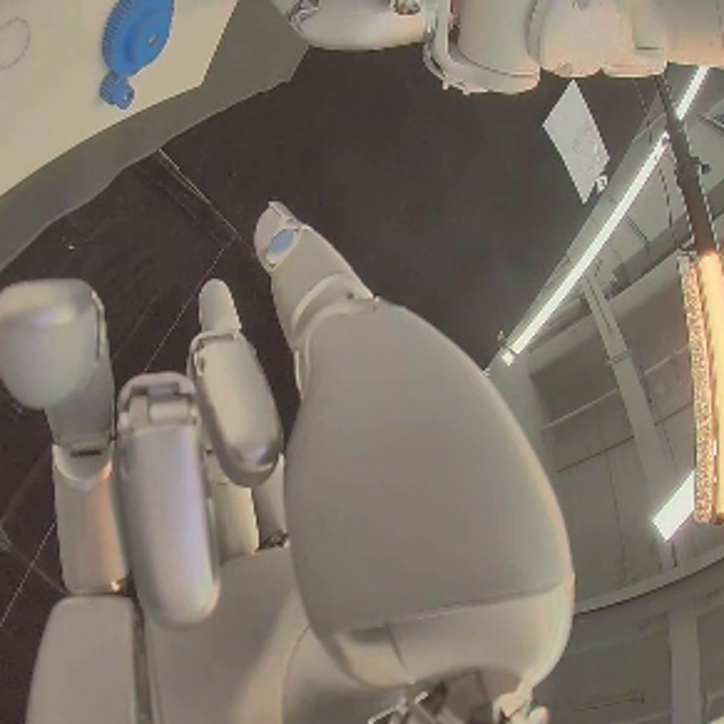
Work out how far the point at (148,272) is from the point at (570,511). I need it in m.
3.030 m
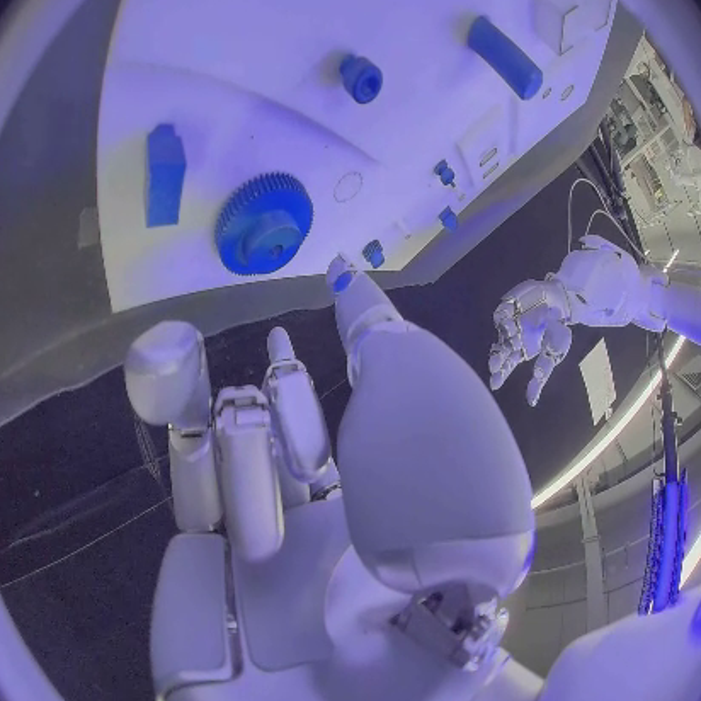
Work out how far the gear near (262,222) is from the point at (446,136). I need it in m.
0.155 m
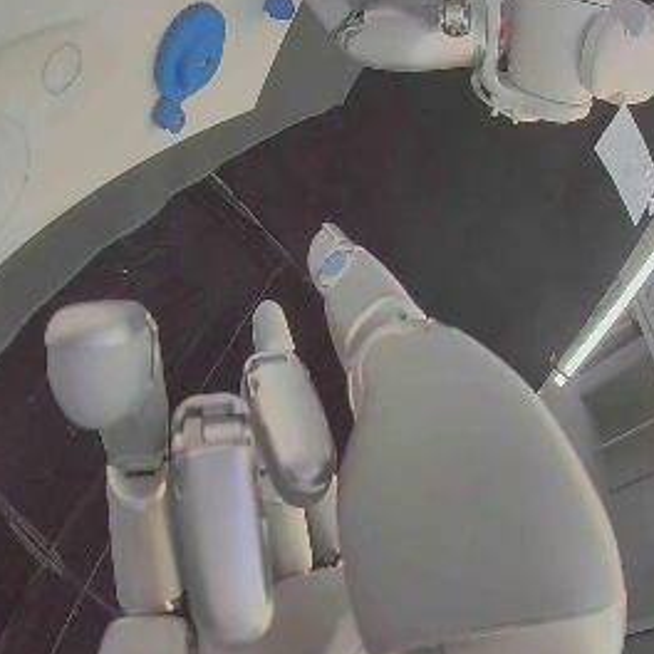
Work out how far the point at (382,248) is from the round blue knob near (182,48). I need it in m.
0.891 m
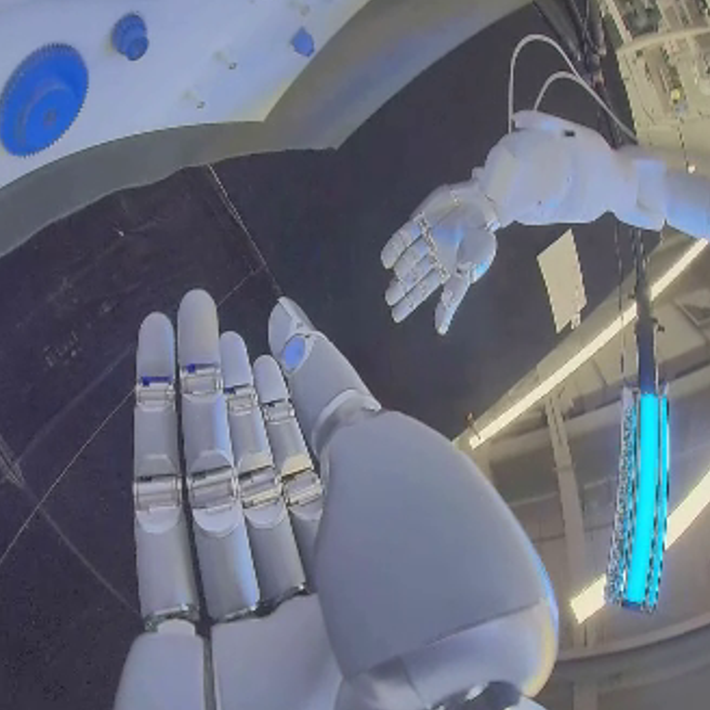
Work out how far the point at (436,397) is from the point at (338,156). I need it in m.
0.846 m
